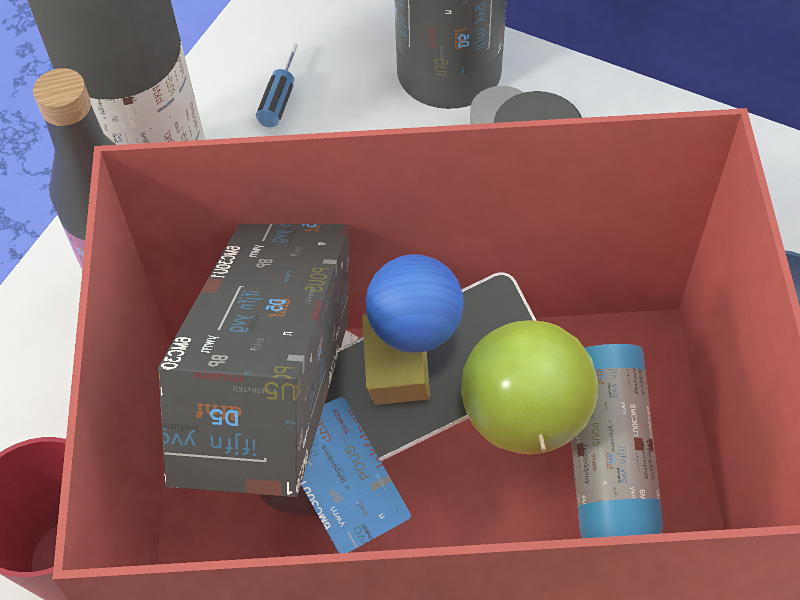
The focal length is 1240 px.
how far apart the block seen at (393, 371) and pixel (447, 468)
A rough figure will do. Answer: 5 inches
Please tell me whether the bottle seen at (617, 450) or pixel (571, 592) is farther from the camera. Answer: the bottle seen at (617, 450)
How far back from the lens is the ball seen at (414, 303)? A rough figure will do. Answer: 27 inches
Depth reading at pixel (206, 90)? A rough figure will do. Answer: 41 inches
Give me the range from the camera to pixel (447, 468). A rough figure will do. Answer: 33 inches
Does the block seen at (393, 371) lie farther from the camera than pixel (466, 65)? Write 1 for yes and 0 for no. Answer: 0
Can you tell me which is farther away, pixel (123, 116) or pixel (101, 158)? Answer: pixel (123, 116)
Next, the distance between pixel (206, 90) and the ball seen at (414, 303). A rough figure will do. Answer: 17 inches
